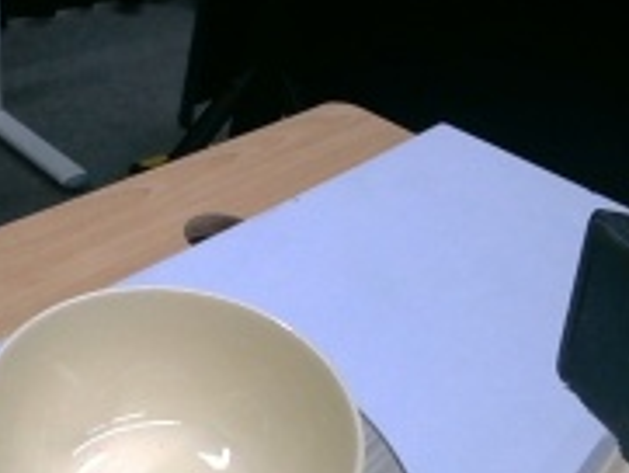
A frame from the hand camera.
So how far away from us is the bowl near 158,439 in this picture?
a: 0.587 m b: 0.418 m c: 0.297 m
c
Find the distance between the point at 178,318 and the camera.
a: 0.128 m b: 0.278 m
b
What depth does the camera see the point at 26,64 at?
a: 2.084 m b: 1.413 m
a
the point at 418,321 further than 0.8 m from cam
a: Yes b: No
b
